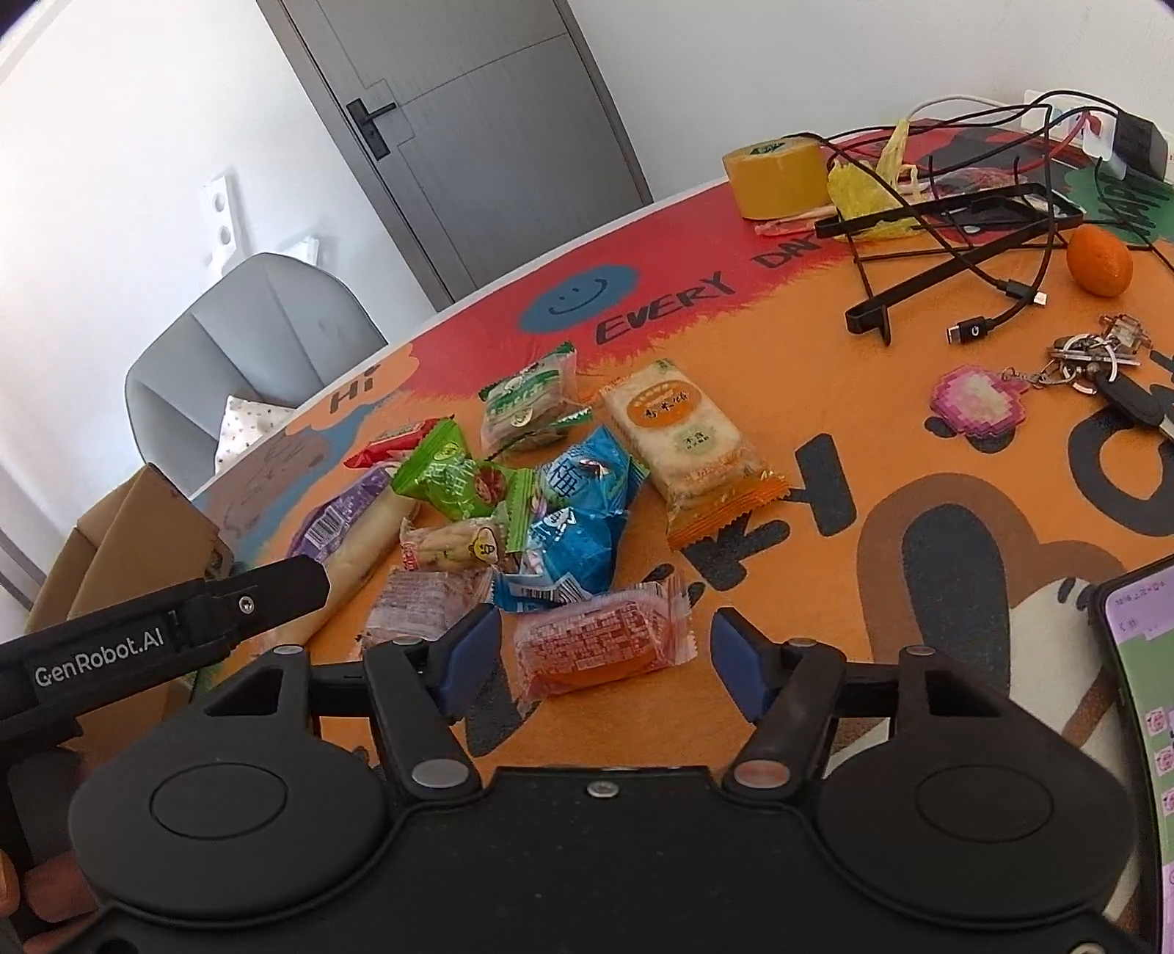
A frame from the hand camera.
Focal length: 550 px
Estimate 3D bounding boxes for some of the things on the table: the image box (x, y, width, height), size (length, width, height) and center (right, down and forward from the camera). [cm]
1. pink wrapped snack: [514, 574, 183, 136], [6.0, 2.4, 2.4], [0.3, 5.2, 16.6] cm
2. rice cracker packet: [600, 359, 187, 191], [8.1, 4.4, 2.4], [3.6, -1.1, 21.1] cm

